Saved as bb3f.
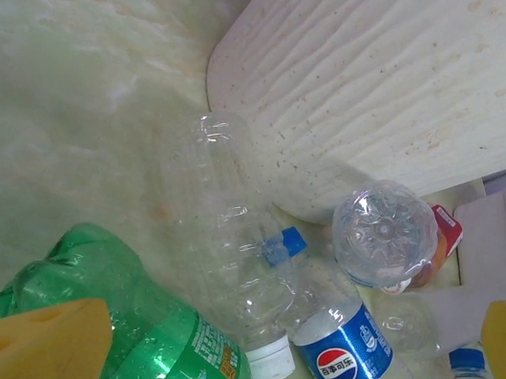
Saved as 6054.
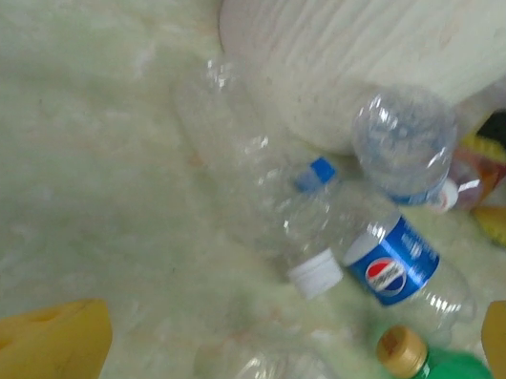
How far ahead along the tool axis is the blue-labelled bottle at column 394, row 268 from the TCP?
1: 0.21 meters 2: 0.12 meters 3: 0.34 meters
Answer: 2
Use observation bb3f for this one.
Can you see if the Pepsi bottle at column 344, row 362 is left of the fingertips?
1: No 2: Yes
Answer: 1
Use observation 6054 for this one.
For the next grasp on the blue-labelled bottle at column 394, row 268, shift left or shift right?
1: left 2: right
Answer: 2
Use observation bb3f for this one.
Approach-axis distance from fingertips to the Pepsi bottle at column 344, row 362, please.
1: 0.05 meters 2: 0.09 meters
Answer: 2
